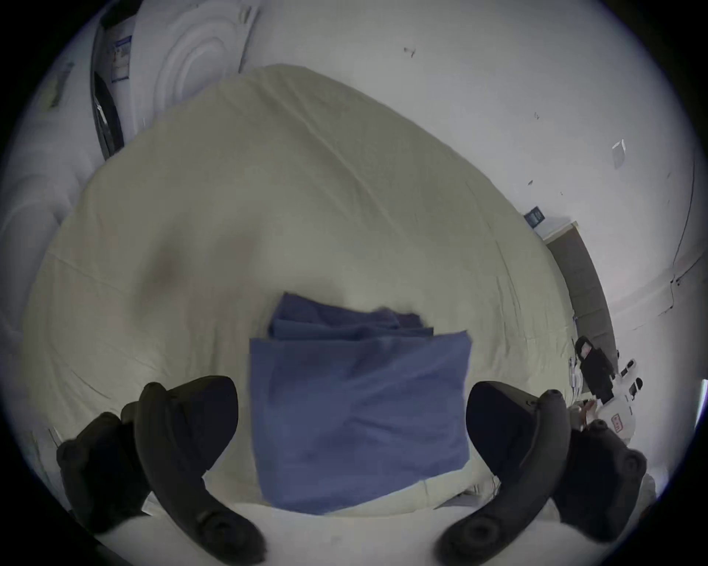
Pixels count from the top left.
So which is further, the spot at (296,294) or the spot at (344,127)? The spot at (344,127)
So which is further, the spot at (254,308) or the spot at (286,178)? The spot at (286,178)
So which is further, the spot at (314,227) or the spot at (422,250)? The spot at (422,250)
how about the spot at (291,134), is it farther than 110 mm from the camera Yes
